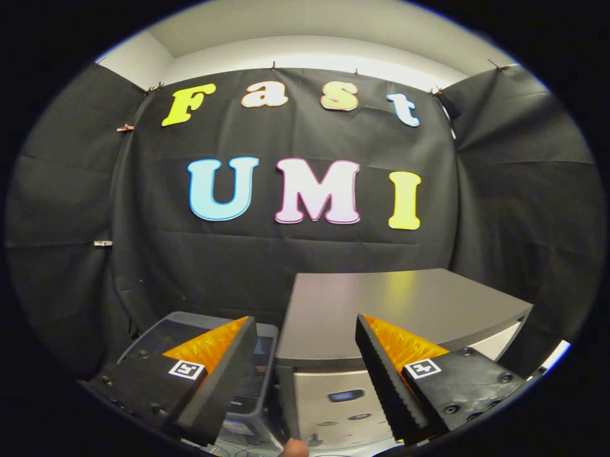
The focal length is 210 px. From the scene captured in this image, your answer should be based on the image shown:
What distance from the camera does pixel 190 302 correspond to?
1.022 m

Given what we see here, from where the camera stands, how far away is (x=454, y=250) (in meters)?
1.085

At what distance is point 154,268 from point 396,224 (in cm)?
148.6

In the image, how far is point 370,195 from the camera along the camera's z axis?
3.448 ft

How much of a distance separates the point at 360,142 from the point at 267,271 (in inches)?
38.20

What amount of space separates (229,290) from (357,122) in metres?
1.335

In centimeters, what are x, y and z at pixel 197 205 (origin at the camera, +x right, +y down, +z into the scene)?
(-59.0, -14.7, 100.6)

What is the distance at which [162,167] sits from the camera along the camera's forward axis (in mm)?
987

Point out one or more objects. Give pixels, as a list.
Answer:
- dark bin [253,374]
- washing machine [399,311]

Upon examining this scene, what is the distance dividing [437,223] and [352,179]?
608 mm

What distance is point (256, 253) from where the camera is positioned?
3.417 feet

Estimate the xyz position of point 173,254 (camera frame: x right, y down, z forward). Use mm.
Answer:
(-766, 172, 1005)

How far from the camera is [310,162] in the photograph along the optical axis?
1.032 metres

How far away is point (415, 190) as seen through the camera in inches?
41.45

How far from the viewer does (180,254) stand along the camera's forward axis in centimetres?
100.9
